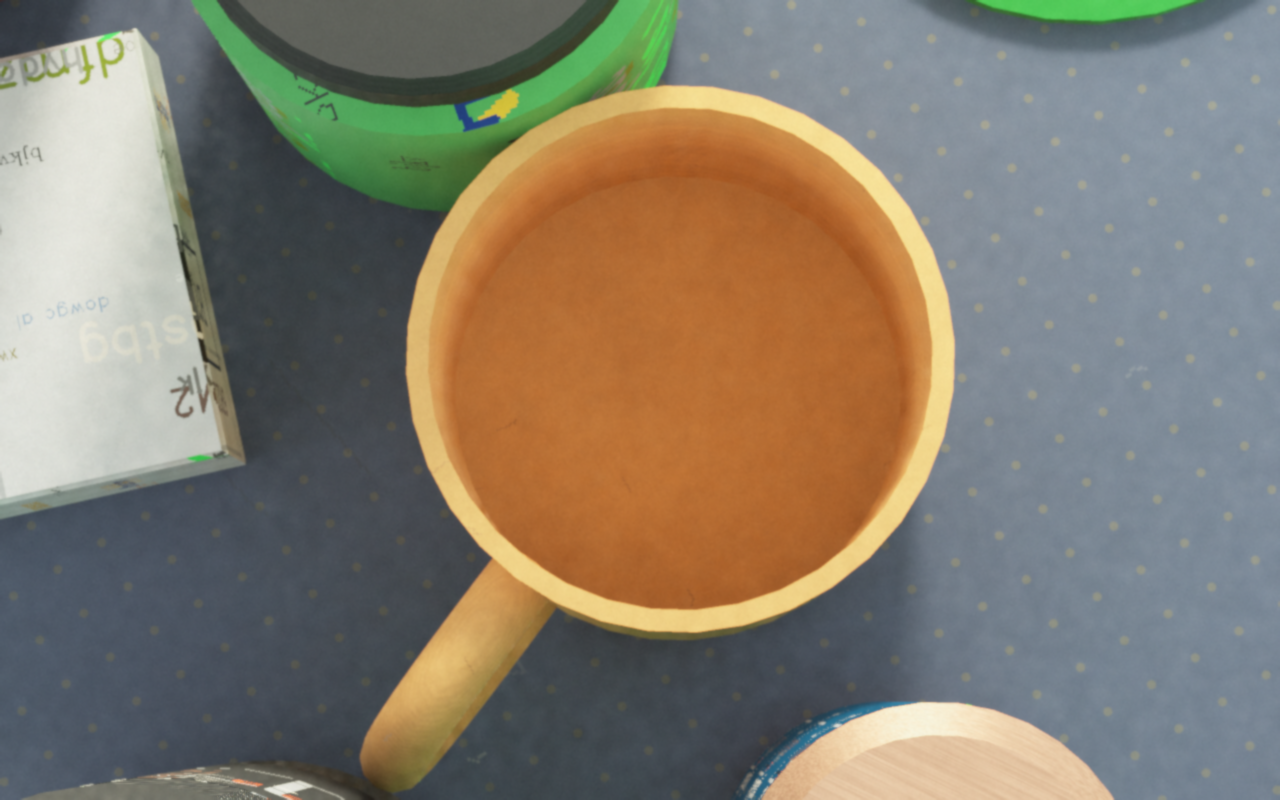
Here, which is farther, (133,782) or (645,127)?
(645,127)

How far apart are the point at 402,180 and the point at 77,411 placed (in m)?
0.061

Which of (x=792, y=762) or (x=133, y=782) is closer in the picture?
(x=133, y=782)

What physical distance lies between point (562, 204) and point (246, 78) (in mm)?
76

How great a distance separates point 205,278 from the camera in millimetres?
668

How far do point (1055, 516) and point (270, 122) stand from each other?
139 mm

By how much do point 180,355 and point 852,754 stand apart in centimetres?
15.4

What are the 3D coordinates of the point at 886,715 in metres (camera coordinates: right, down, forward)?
(0.031, 0.040, 0.535)

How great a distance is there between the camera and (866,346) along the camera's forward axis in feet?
2.182

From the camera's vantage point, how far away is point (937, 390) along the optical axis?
586 mm

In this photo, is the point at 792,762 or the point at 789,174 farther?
the point at 789,174

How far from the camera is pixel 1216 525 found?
66.7 cm

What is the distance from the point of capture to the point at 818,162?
601 millimetres

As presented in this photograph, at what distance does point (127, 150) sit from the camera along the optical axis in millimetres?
642

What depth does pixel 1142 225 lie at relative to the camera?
670 mm

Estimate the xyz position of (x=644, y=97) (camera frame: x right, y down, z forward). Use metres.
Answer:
(0.001, -0.042, 0.589)

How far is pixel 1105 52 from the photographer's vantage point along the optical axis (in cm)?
67.2
